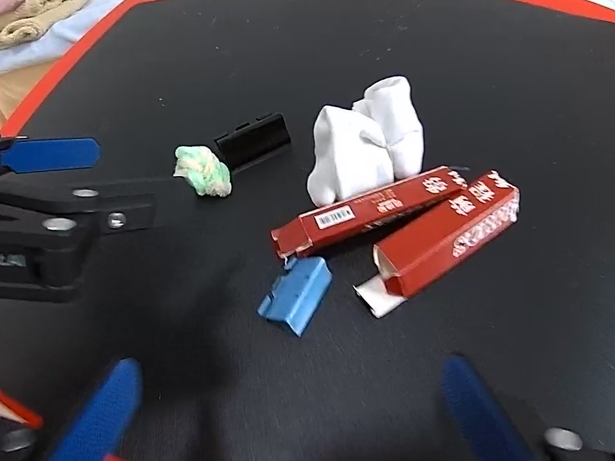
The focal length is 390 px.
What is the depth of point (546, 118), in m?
0.20
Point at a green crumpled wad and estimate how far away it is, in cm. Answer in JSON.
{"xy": [203, 170], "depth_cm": 20.2}
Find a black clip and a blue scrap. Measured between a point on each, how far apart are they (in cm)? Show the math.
Black clip: pixel (256, 139), depth: about 21.5 cm
Blue scrap: pixel (296, 294), depth: about 16.0 cm
Gap in the image plane: about 8.3 cm
Depth gap = 21.5 - 16.0 = 5.5 cm
Distance = sqrt(gap in the image plane^2 + depth gap^2) = sqrt(8.3^2 + 5.5^2) = 10.0 cm
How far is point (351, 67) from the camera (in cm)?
25.3
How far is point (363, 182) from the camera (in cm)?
17.6
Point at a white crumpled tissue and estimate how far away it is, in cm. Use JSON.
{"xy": [367, 137], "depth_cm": 17.2}
